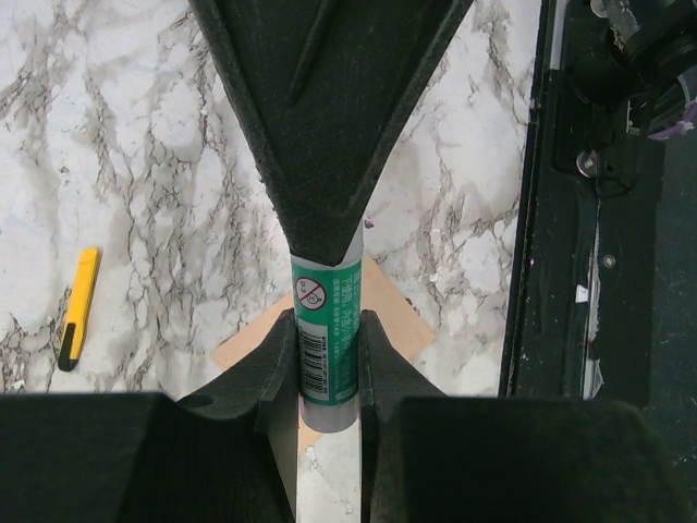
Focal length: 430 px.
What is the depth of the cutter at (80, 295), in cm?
35.4
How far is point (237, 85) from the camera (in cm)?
8.3
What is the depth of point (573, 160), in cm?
41.7
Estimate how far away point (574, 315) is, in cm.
39.5
